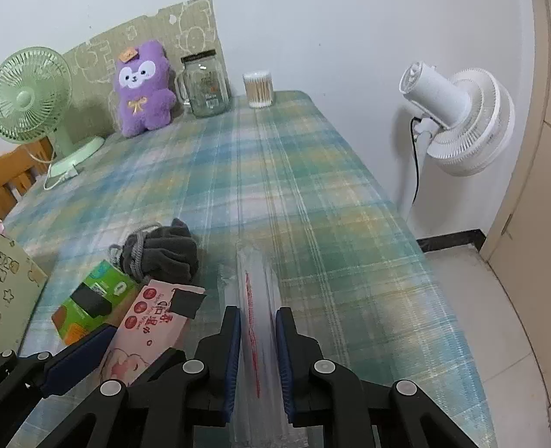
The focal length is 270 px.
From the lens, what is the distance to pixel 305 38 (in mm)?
521

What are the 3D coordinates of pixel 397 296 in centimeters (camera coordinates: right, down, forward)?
(8.4, 4.7, 16.4)

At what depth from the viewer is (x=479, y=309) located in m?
0.824

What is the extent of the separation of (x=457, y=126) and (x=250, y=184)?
0.504 m

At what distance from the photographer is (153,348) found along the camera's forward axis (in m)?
0.112

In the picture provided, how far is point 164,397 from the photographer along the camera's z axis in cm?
5.8

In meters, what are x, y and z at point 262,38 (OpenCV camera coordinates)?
(-0.022, -0.433, 0.514)

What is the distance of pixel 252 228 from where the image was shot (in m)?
0.232

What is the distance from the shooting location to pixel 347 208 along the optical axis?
0.780 ft

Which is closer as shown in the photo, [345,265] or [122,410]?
[122,410]

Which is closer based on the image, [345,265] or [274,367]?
[274,367]

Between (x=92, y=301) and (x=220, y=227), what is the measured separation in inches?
5.03

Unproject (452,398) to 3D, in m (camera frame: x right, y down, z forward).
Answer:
(0.105, 0.096, 0.104)

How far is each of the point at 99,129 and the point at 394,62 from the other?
80.7 centimetres

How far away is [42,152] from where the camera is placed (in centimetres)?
53.6

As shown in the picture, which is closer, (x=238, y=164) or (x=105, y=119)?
(x=238, y=164)

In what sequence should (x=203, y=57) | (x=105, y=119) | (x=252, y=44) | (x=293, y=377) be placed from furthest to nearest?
(x=105, y=119)
(x=252, y=44)
(x=203, y=57)
(x=293, y=377)

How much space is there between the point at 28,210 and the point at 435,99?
870 mm

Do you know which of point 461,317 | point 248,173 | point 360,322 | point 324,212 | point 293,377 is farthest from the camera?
point 461,317

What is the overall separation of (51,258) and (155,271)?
0.640ft

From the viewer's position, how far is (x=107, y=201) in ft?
1.024

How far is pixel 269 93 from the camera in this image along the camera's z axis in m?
0.500

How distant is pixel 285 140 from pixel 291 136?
1.7cm
